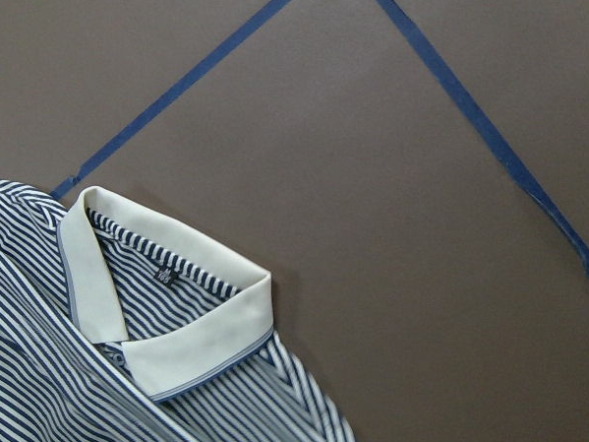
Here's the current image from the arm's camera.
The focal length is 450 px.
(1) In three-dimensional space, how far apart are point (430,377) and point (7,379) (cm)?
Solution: About 30.7 cm.
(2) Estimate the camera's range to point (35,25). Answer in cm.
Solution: About 38.4 cm.
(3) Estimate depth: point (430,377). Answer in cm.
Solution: About 28.1 cm.
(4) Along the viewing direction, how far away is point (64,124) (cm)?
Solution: About 36.9 cm.
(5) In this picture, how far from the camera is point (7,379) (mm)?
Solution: About 342 mm.
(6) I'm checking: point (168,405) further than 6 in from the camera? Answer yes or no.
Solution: Yes.
